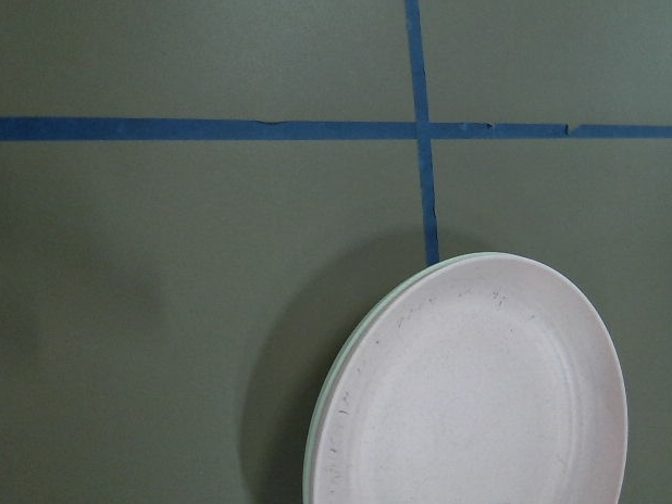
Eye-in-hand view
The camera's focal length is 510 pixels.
Operator: Give me the range from the camera to the spot at pixel (488, 291). Give it in inches. Reply in plain English.
Robot: The camera sees the spot at pixel (488, 291) at a depth of 11.5 inches.
Operator: Guess how far the spot at pixel (517, 165) is from the lens. Give it in inches. Reply in plain English.
Robot: The spot at pixel (517, 165) is at a depth of 13.1 inches.
Operator: Out of the spot at pixel (608, 95) and the spot at pixel (84, 390), which one is the farther away? Reply in plain English.
Robot: Depth comparison of the spot at pixel (608, 95) and the spot at pixel (84, 390): the farther is the spot at pixel (608, 95).
